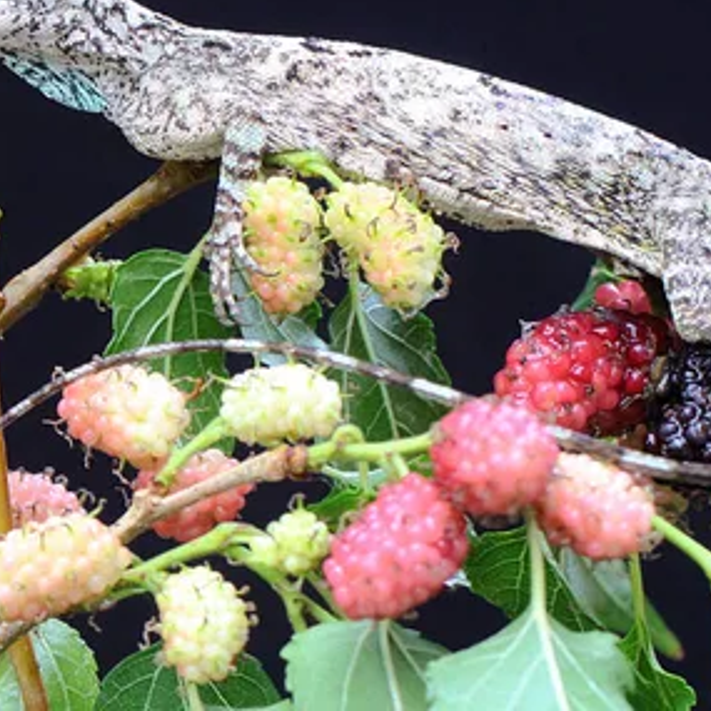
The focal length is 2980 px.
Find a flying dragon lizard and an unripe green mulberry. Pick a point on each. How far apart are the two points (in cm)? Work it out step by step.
Flying dragon lizard: at (407, 148), depth ≈ 32.8 cm
Unripe green mulberry: at (283, 245), depth ≈ 30.0 cm
Gap in the image plane ≈ 1.8 cm
Depth gap = 32.8 − 30.0 = 2.8 cm
Straight-line distance = √(gap in the image plane² + depth gap²) = √(1.8² + 2.8²) = 3.3 cm
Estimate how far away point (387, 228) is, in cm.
29.5
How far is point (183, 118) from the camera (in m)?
0.323
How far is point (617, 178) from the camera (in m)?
0.337
